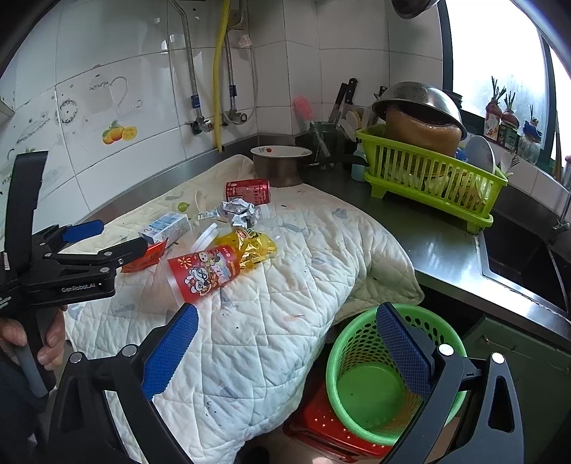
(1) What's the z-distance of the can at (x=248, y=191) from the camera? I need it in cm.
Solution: 51.1 centimetres.
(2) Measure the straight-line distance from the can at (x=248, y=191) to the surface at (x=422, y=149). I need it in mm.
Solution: 427 millimetres.
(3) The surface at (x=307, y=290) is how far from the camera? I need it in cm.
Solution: 33.5 centimetres.
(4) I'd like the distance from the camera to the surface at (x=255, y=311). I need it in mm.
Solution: 312 millimetres.
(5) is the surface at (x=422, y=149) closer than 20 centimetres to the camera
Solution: No.
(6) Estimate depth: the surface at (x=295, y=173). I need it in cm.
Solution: 60.7 centimetres.
